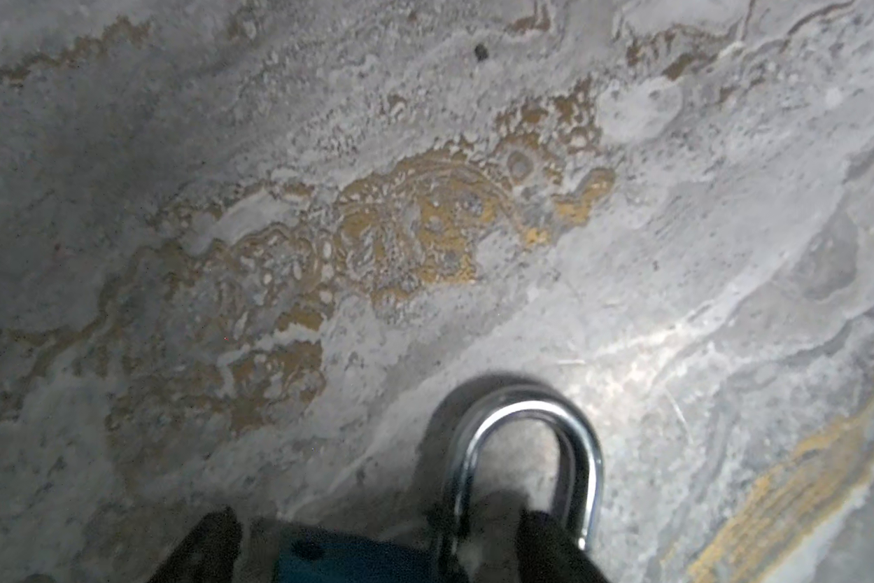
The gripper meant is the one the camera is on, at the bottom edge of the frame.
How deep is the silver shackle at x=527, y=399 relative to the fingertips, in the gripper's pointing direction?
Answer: 0.5 in.
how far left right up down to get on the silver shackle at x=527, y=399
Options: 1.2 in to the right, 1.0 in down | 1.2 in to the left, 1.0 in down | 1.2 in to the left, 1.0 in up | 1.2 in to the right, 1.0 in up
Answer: 1.2 in to the right, 1.0 in up
